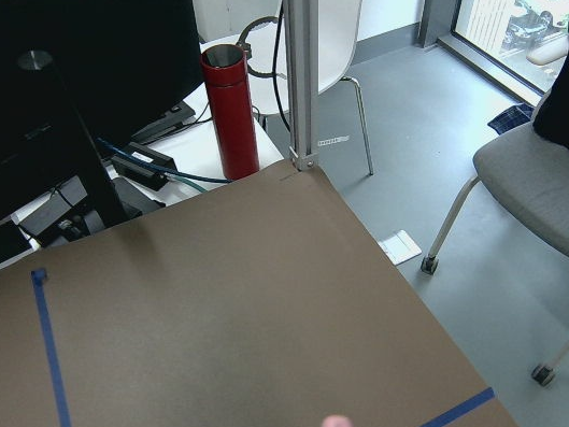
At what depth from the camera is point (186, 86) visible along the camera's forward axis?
778mm

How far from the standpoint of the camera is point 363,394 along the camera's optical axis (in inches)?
19.71

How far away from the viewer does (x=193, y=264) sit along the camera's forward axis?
0.617 metres

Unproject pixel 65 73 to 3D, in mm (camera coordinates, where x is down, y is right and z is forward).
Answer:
(-169, -265, 606)

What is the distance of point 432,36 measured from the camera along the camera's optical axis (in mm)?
2399

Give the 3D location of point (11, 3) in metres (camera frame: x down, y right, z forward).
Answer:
(-0.218, -0.283, 0.521)

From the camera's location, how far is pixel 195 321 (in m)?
0.565

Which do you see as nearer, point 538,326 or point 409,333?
point 409,333

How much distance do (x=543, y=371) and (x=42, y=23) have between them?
1404 millimetres

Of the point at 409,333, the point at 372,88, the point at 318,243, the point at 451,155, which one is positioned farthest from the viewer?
the point at 372,88

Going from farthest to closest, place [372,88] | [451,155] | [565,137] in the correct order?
[372,88] > [451,155] > [565,137]

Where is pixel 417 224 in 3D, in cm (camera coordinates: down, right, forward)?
(3.8, 46.9, 174.7)

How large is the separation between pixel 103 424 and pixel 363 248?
34.8 cm

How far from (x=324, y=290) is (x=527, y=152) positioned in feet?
3.155

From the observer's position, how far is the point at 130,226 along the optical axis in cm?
66.1

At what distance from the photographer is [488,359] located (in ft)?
4.652

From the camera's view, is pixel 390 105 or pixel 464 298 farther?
pixel 390 105

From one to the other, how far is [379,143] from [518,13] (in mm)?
815

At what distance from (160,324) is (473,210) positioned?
1.477 m

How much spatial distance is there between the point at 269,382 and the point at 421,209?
138.7cm

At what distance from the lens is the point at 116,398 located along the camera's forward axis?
0.510 meters

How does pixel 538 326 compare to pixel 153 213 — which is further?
pixel 538 326

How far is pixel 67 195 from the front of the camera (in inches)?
29.78
